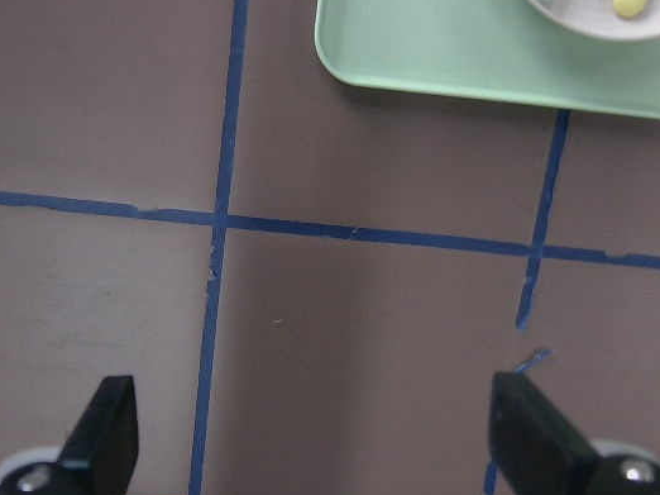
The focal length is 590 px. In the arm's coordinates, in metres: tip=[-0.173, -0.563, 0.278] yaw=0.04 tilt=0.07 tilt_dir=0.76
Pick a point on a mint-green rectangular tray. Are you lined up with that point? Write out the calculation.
Mint-green rectangular tray: at (431, 19)
Where the gripper would land: (272, 239)
Offset right in the image: about 0.114 m
Offset up in the image: about 0.153 m
Image right, in the arm's axes = (cos(yaw), sin(yaw)) = (cos(0.04), sin(0.04)) = (0.999, 0.040)
Image up, in the arm's axes = (-sin(yaw), cos(yaw)) = (-0.040, 0.999)
Move = offset right * image right + offset up * image up = 0.114 * (0.999, 0.040) + 0.153 * (-0.040, 0.999) = (0.108, 0.157) m
Goal = tip + move = (-0.173, -0.563) + (0.108, 0.157) = (-0.065, -0.406) m
Distance to move = sqrt(0.108^2 + 0.157^2) = 0.191 m
Lined up (within 0.02 m)? 0.191 >= 0.02, so no
